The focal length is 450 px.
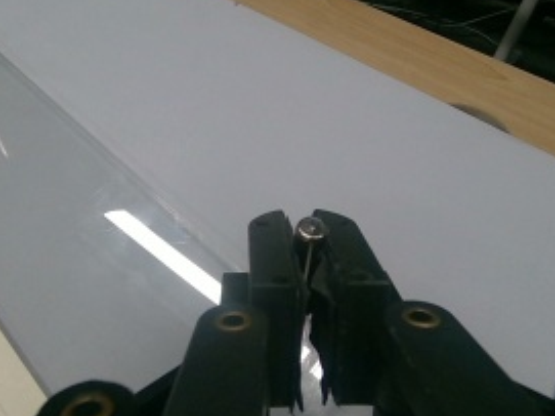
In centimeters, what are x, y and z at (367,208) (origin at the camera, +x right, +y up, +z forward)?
(3.6, 0.0, 18.2)

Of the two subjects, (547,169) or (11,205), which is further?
(547,169)

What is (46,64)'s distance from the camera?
222 millimetres

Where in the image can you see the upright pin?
(310,228)

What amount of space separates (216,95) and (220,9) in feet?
0.28

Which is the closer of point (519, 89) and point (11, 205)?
point (11, 205)

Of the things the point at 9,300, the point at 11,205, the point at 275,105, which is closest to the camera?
the point at 9,300

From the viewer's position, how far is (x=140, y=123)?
20.1cm

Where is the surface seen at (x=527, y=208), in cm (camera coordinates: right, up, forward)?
(10.5, 0.0, 19.2)

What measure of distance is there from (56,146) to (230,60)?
10.1 centimetres

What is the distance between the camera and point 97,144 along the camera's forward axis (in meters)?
0.19

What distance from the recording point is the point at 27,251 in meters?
0.15

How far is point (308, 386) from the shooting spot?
0.12 meters

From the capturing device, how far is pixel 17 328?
0.444 ft

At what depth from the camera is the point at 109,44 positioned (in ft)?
0.78

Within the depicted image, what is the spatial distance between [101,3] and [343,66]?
151 millimetres

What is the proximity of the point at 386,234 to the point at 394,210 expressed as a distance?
14mm

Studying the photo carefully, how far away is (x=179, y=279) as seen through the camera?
15.3 centimetres
